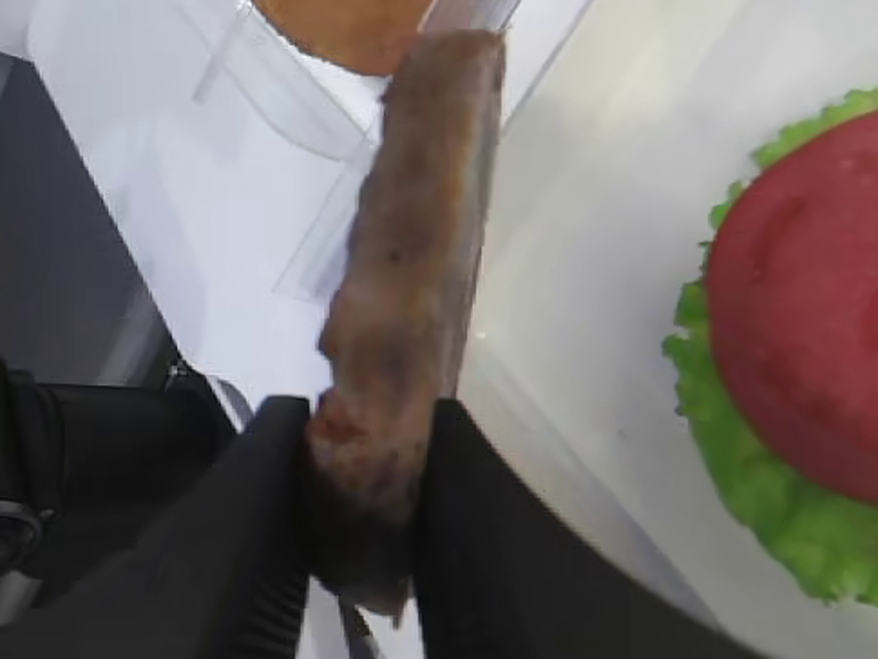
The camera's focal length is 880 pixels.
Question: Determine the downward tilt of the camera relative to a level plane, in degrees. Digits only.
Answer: 46

